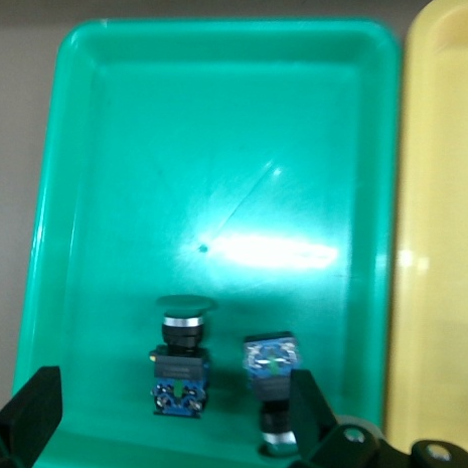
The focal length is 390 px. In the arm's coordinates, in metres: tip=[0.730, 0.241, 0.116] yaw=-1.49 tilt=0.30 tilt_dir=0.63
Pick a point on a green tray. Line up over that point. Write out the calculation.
Green tray: pixel (218, 159)
Where the gripper would land: (215, 341)
Offset right in the image ≈ 0.006 m
Offset up in the image ≈ 0.135 m
Image right, in the arm's axes = (cos(yaw), sin(yaw)) = (cos(-1.49), sin(-1.49)) = (0.081, -0.997)
Image up, in the arm's axes = (-sin(yaw), cos(yaw)) = (0.997, 0.081)
Move = offset right × image right + offset up × image up = 0.006 × (0.081, -0.997) + 0.135 × (0.997, 0.081) = (0.135, 0.005) m
Target = tip + move = (0.730, 0.241) + (0.135, 0.005) = (0.865, 0.246) m
Distance to move = √(0.135² + 0.005²) = 0.135 m
Lined up before the move (within 0.02 m)? 0.135 ≥ 0.02, so no
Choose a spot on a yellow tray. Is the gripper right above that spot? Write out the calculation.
Yellow tray: pixel (460, 235)
Where the gripper would land: (215, 341)
Offset right in the image ≈ 0.171 m
Offset up in the image ≈ 0.071 m
Image right, in the arm's axes = (cos(yaw), sin(yaw)) = (cos(-1.49), sin(-1.49)) = (0.081, -0.997)
Image up, in the arm's axes = (-sin(yaw), cos(yaw)) = (0.997, 0.081)
Move = offset right × image right + offset up × image up = 0.171 × (0.081, -0.997) + 0.071 × (0.997, 0.081) = (0.085, -0.165) m
Target = tip + move = (0.730, 0.241) + (0.085, -0.165) = (0.815, 0.076) m
Distance to move = √(0.085² + (-0.165)²) = 0.186 m
Lined up (within 0.02 m)? 0.186 ≥ 0.02, so no
